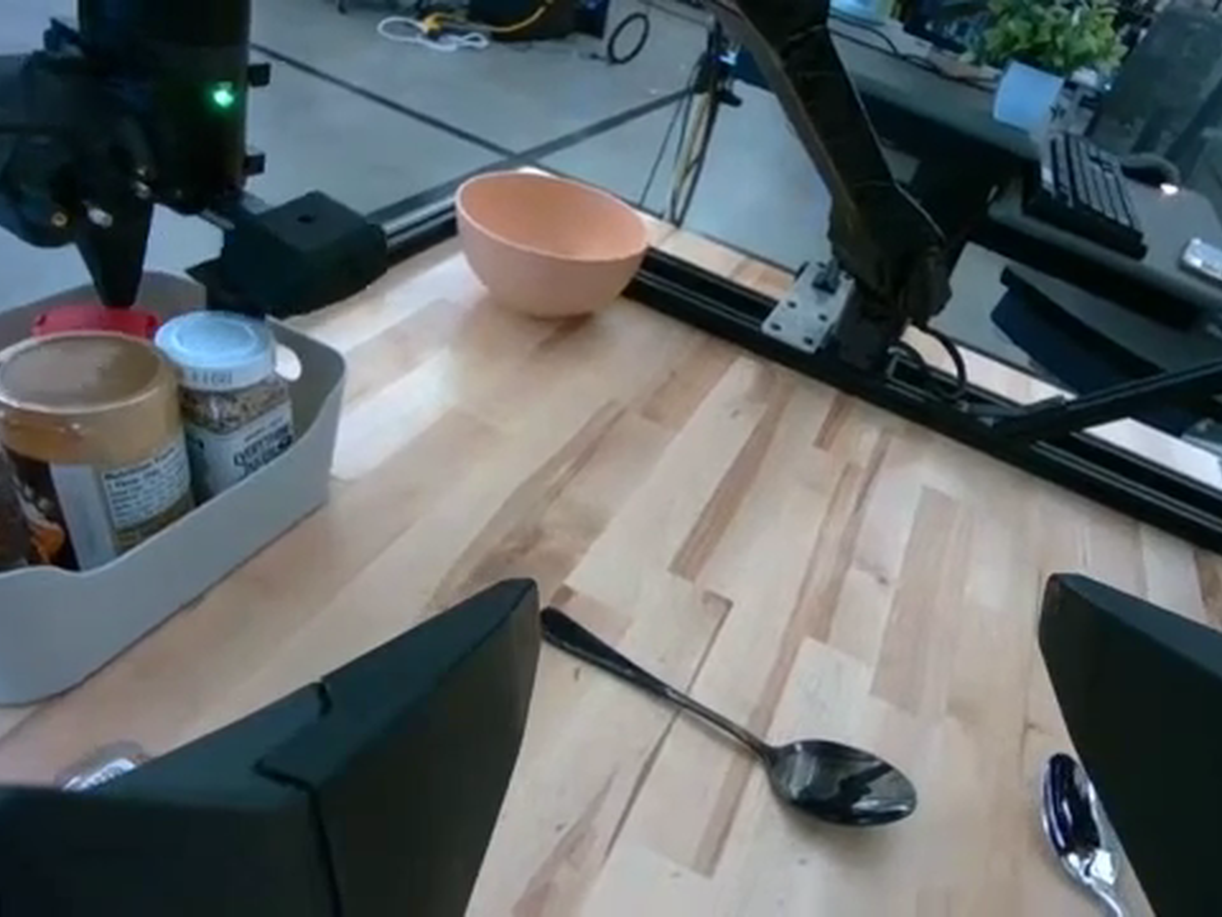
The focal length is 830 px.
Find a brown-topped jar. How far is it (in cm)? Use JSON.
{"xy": [82, 385], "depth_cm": 30.7}
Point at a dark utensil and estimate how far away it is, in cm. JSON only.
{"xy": [841, 785], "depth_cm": 37.3}
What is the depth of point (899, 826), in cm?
38.8
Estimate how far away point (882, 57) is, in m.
1.146
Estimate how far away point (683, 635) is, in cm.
44.3
